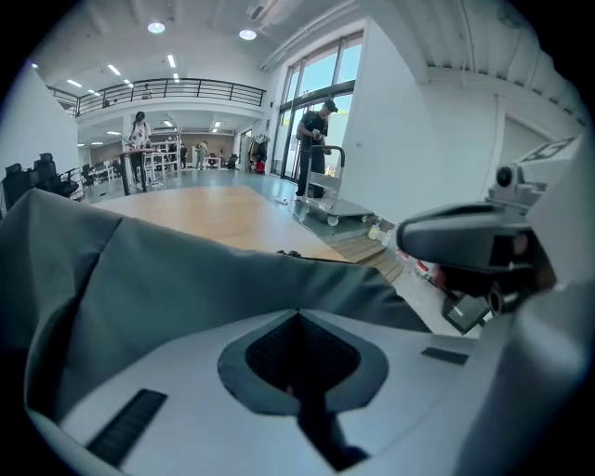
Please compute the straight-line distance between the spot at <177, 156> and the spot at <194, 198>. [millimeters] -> 6311 millimeters
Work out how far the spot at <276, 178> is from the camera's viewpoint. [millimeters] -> Roughly 4312 millimeters.
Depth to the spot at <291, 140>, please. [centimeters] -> 389.9 centimeters.
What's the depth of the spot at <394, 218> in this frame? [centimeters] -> It's roughly 181.6 centimeters from the lens.
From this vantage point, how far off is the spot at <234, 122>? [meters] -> 4.761 meters.
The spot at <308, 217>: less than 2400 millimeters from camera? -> yes
